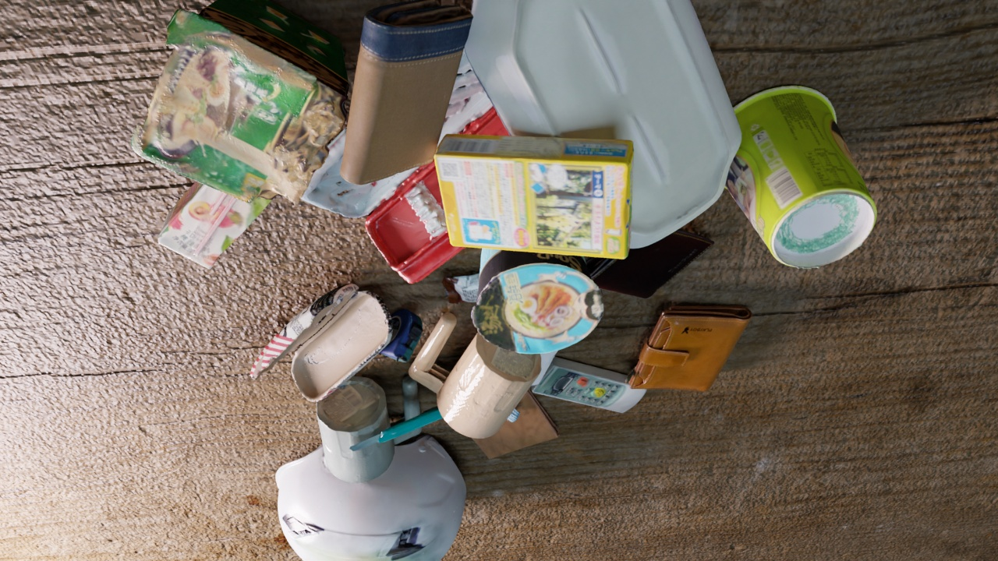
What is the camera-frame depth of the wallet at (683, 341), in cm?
81.0
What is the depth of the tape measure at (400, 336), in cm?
73.8
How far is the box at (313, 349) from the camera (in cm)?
72.8
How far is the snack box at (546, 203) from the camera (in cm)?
52.7
